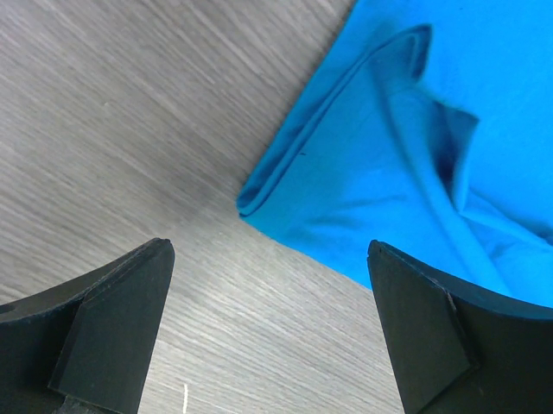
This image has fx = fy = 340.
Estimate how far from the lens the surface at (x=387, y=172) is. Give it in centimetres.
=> Approx. 18 centimetres
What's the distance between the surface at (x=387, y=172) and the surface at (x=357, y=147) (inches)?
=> Approx. 1 inch
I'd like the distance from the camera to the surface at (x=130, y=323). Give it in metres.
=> Approx. 0.11 metres
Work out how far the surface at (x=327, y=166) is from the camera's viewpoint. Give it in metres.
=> Approx. 0.17 metres
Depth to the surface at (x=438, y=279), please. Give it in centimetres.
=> Approx. 10 centimetres
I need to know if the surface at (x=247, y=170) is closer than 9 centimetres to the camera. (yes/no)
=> No
